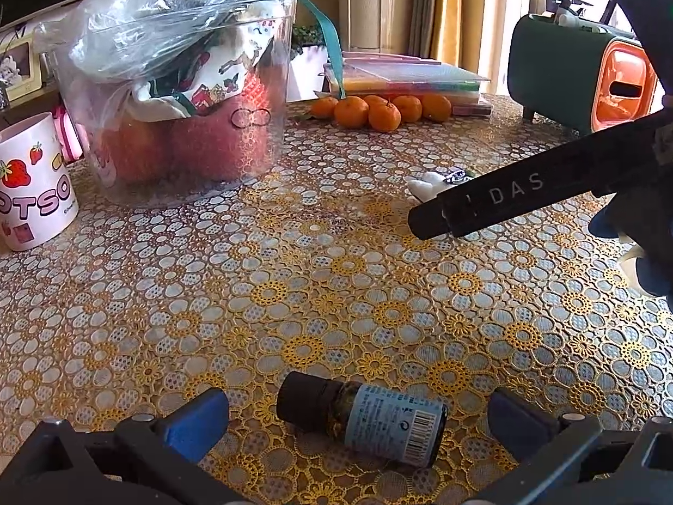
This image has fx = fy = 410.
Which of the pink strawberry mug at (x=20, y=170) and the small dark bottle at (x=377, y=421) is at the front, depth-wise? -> The small dark bottle
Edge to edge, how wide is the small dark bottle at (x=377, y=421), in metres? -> 0.023 m
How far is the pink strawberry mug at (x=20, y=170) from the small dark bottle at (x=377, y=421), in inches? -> 11.8 in
